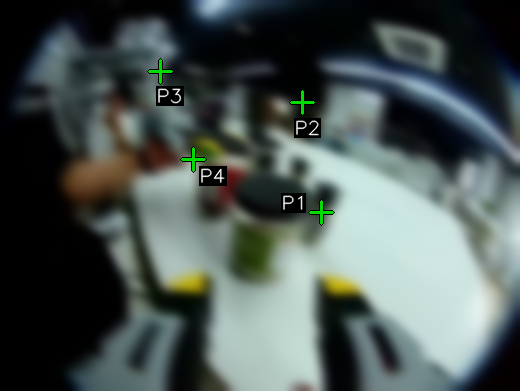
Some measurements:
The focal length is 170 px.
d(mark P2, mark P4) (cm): 534.4
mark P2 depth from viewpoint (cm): 481.7
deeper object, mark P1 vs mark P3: mark P3
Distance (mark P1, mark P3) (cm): 226.3
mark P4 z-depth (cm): 57.6
